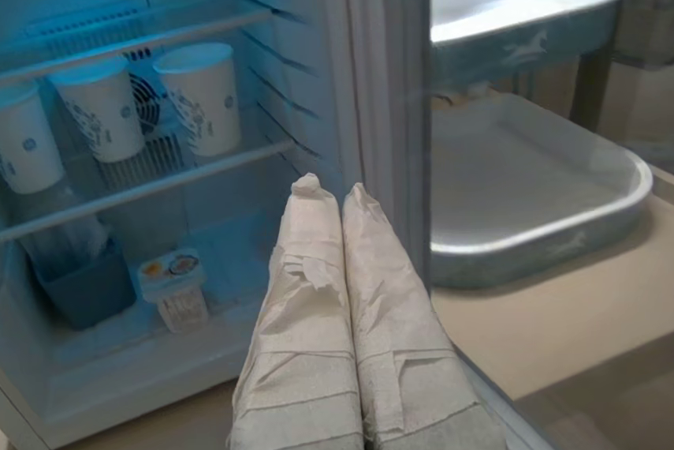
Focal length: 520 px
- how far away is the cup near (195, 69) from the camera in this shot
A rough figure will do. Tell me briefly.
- It's roughly 44 cm from the lens.
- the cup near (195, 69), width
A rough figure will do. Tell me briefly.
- It's about 6 cm across.
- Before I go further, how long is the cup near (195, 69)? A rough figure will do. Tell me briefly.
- About 10 cm, I think.
